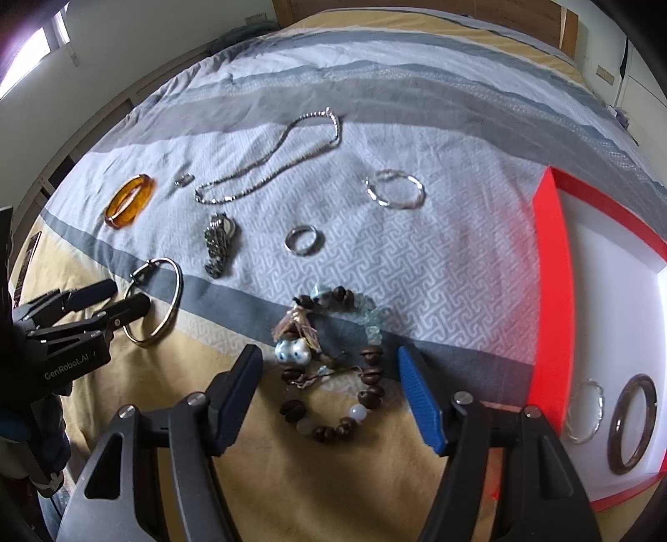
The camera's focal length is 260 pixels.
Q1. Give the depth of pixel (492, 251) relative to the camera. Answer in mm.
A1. 129

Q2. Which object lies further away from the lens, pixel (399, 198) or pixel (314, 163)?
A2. pixel (314, 163)

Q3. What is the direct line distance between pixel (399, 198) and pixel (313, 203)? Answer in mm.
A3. 56

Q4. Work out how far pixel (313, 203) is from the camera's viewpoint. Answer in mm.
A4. 161

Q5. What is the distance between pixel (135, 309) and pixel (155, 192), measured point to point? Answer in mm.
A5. 147

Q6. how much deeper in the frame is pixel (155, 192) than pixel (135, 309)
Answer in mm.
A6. 79

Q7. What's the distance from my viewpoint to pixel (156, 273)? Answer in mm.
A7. 162

